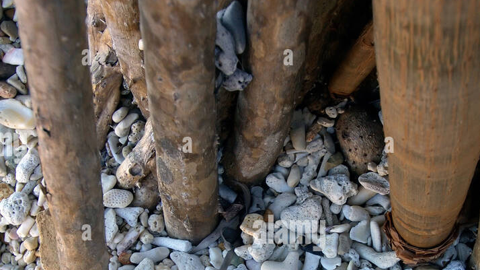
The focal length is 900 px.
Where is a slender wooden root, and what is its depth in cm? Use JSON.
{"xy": [355, 64], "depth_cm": 58.7}
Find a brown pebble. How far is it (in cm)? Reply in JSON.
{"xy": [360, 139], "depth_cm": 61.8}
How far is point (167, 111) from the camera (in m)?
0.53
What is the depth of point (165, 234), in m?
0.64
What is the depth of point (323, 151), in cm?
63.3
